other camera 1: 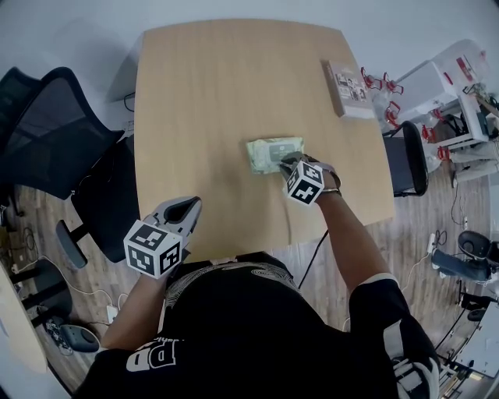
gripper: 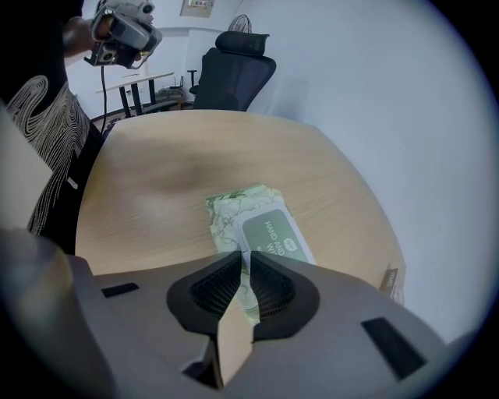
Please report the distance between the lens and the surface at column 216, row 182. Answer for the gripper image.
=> In camera coordinates, the surface at column 216, row 182 has a depth of 0.216m.
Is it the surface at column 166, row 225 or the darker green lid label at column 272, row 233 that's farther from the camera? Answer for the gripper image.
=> Of the surface at column 166, row 225 and the darker green lid label at column 272, row 233, the one with the larger depth is the surface at column 166, row 225.
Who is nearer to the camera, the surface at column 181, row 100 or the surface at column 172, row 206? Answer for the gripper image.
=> Measured from the camera, the closer of the surface at column 181, row 100 and the surface at column 172, row 206 is the surface at column 172, row 206.
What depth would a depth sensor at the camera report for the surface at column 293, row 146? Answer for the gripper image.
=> From where the picture was taken, the surface at column 293, row 146 is about 0.378m away.
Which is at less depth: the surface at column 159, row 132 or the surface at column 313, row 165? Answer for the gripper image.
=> Comparing the surface at column 159, row 132 with the surface at column 313, row 165, the nearer to the camera is the surface at column 159, row 132.
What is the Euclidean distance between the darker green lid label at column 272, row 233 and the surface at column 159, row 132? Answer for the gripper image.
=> The darker green lid label at column 272, row 233 and the surface at column 159, row 132 are 0.360m apart.
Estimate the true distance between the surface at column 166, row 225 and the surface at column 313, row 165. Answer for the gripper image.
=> A straight line from the surface at column 166, row 225 to the surface at column 313, row 165 would be 0.412m long.
